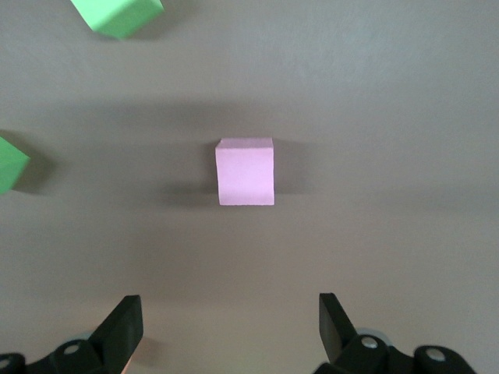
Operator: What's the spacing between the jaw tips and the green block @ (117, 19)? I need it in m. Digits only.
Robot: 0.28
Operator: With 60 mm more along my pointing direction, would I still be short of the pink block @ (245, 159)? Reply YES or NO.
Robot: YES
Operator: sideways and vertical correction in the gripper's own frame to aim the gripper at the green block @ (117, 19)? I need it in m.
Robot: left by 0.11, up by 0.20
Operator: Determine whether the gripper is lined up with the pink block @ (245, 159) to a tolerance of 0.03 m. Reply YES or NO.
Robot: NO
